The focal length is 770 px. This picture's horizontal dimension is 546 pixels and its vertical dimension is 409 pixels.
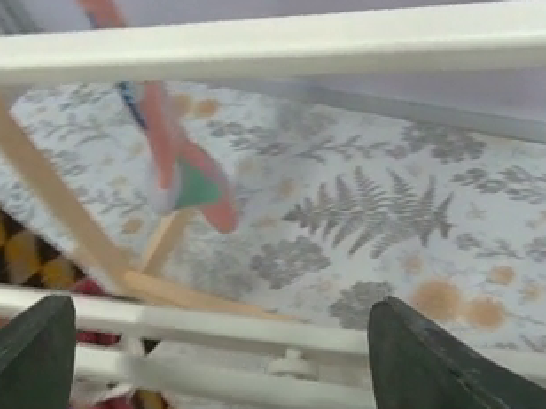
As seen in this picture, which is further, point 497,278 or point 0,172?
point 0,172

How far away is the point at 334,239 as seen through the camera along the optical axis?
2.334 feet

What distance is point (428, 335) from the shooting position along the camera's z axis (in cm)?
11.5

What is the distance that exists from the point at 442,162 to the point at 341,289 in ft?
0.519

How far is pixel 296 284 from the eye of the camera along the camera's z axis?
2.281 ft

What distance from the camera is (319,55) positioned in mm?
199

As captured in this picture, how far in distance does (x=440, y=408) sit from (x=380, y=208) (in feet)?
2.055

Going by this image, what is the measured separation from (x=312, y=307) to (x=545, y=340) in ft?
0.627

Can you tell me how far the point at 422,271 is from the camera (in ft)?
2.191

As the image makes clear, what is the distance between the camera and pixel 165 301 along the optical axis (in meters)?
0.686

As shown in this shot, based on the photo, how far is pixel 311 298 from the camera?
2.241 feet

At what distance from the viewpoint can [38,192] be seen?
58.4 centimetres

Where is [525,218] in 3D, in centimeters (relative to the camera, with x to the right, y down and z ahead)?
(21.5, 1.2, 67.0)

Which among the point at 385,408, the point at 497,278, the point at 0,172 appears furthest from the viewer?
the point at 0,172

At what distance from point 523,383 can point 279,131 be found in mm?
719

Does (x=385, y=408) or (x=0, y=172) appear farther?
(x=0, y=172)

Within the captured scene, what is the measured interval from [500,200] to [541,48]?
1.728 feet

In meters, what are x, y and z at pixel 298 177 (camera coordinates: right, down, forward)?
(0.024, -0.026, 0.766)

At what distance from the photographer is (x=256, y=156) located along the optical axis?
798 mm

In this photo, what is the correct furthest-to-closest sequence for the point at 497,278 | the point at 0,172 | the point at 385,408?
the point at 0,172, the point at 497,278, the point at 385,408

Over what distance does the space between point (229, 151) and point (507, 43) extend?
25.20 inches

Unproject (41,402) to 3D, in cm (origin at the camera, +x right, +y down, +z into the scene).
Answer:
(-3.5, 3.0, 11.3)
